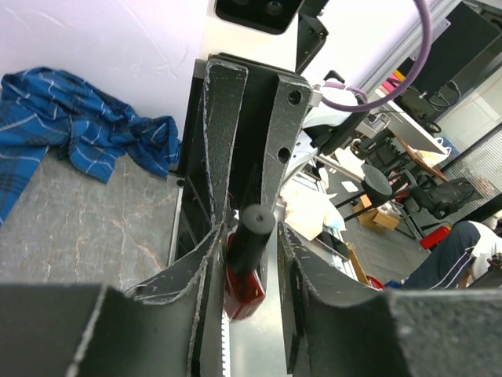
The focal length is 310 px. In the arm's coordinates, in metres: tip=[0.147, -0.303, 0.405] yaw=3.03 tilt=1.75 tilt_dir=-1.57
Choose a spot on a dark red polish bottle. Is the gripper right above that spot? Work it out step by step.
Dark red polish bottle: pixel (245, 292)
Where the gripper would land: below the picture
Error right in the picture ≈ 0.008 m
Error up in the picture ≈ -0.023 m (measured in the arm's xy plane; from this camera angle, the point appears above the landing spot)
Picture right, in the arm's axes = (cos(yaw), sin(yaw)) = (cos(3.03), sin(3.03)) = (-0.994, 0.111)
Picture up, in the arm's axes = (-sin(yaw), cos(yaw)) = (-0.111, -0.994)
Move = error right · picture right + error up · picture up = 0.008 · (-0.994, 0.111) + (-0.023) · (-0.111, -0.994) = (-0.005, 0.024) m
New position = tip + move = (0.147, -0.303) + (-0.005, 0.024) = (0.142, -0.279) m
Distance to move = √((-0.005)² + 0.024²) = 0.025 m
Lined up (within 0.02 m)? 0.025 ≥ 0.02, so no
